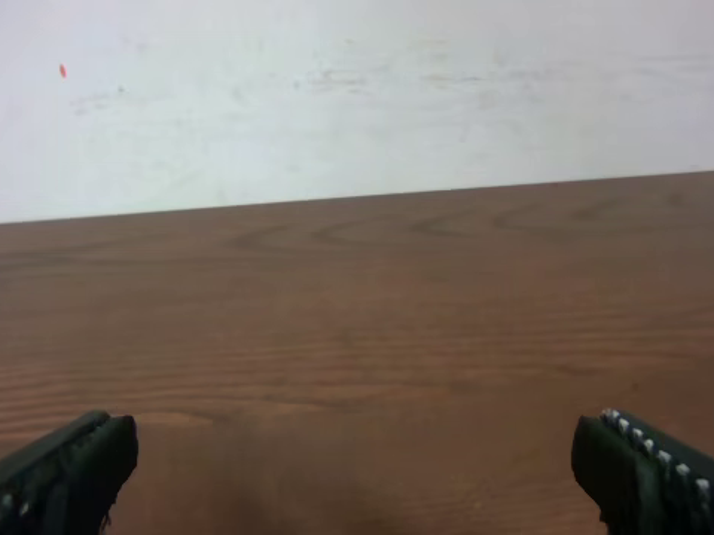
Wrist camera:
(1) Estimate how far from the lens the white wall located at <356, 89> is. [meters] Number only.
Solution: 0.558
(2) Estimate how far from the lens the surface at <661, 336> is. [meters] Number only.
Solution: 0.377
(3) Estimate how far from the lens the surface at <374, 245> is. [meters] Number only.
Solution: 0.509
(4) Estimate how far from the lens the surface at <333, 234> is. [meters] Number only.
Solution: 0.534
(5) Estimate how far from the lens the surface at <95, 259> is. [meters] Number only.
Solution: 0.497
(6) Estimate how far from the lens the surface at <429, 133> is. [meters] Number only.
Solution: 0.598
